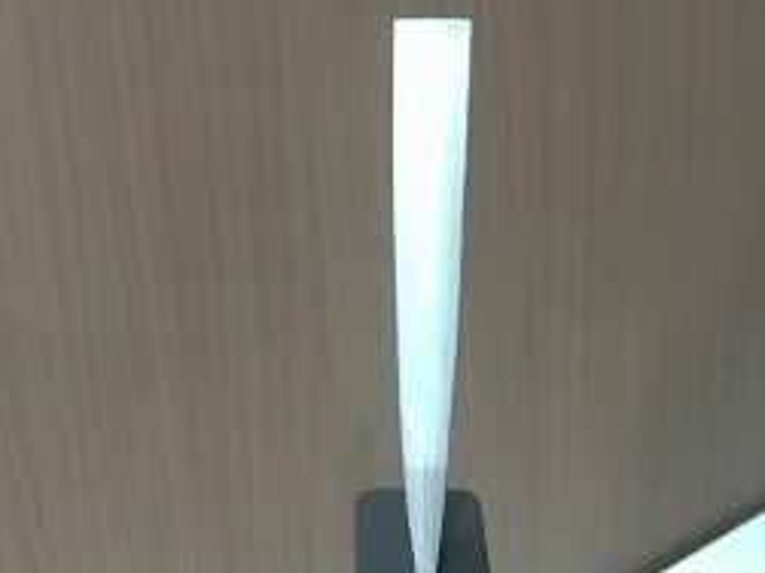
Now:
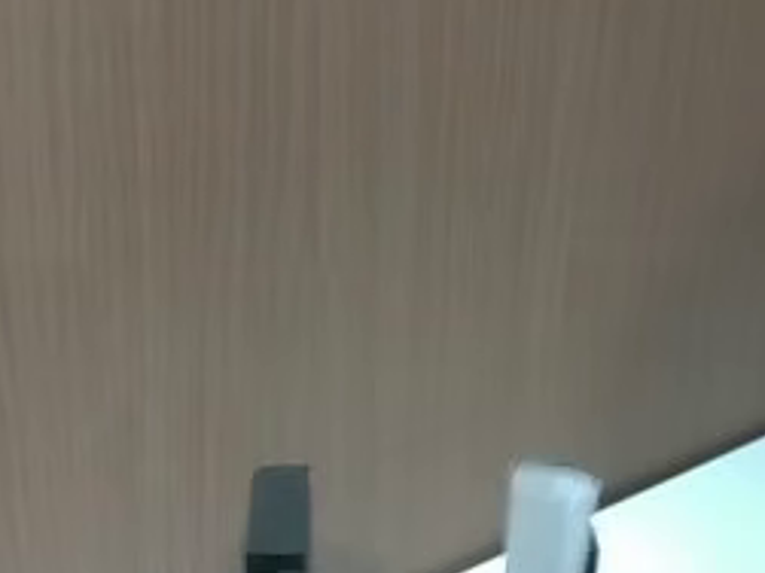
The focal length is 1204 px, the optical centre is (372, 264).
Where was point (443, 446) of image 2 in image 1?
hidden
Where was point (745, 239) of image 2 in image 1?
[755, 298]
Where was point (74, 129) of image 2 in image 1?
[78, 281]
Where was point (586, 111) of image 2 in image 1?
[583, 196]
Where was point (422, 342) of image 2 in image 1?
hidden
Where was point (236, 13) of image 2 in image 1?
[227, 150]
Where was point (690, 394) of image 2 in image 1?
[715, 456]
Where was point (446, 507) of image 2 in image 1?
out of view
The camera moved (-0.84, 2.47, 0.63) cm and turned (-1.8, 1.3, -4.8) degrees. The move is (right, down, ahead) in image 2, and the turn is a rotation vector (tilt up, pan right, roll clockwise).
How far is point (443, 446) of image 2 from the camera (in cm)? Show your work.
Match in image 1: hidden, so can't triangulate
Depth by eye ≈ 47.0 cm
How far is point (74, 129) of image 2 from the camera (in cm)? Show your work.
Match in image 1: (78, 281)
Lens distortion: small
With the camera's turn undone = (78, 281) rotated by (1.8, -1.3, 4.8) degrees = (50, 217)
Parallax in y = 217 - 129 = 88 px
Pixels from centre = 217 - 264 = -47 px
Depth = (focal length * move down - pixels from centre * move ahead) / parallax = (1204 * 2.47 - (-47) * 0.63) / 88 = (2973.88 - (-29.61)) / 88 = 3003.49 / 88 = 34.1 cm
